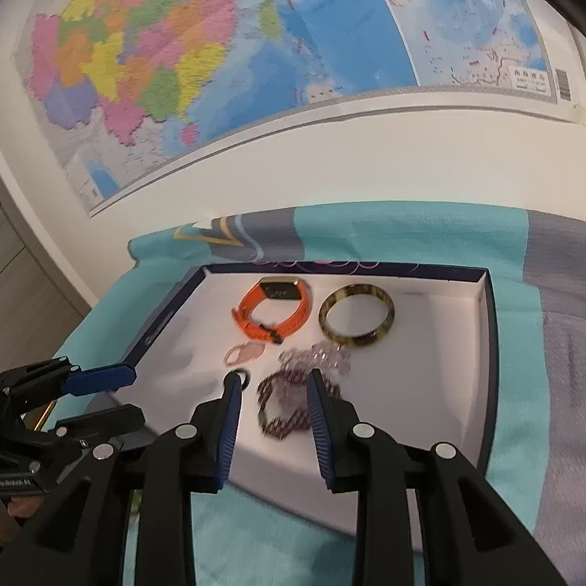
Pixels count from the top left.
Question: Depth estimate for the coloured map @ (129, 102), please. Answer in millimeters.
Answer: About 282 mm.

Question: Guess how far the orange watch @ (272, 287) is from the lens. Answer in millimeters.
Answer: About 259 mm.

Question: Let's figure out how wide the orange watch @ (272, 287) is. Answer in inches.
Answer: About 2.7 in.

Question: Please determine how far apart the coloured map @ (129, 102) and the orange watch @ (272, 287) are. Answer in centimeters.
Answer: About 36.0 cm.

